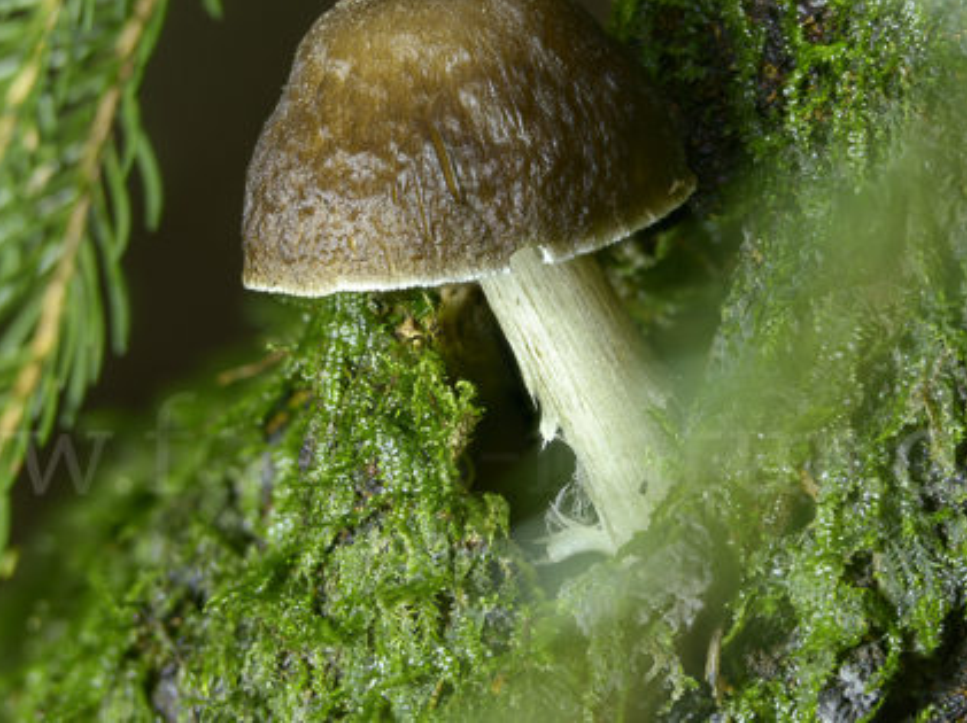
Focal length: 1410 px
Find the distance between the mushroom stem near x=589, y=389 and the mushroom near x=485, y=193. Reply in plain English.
The Euclidean distance from the mushroom stem near x=589, y=389 to the mushroom near x=485, y=193 measures 30mm.
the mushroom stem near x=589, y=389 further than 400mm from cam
nope
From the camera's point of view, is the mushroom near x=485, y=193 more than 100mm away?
yep
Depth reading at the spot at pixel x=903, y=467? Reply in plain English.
The distance between the lens and the spot at pixel x=903, y=467 is 137mm.
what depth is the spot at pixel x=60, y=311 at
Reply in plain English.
From the lens, the spot at pixel x=60, y=311 is about 134mm away.
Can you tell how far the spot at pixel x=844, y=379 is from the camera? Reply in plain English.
The estimated depth of the spot at pixel x=844, y=379 from the camera is 141mm.
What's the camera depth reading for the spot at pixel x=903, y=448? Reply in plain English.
Seen from the camera, the spot at pixel x=903, y=448 lies at a depth of 137mm.
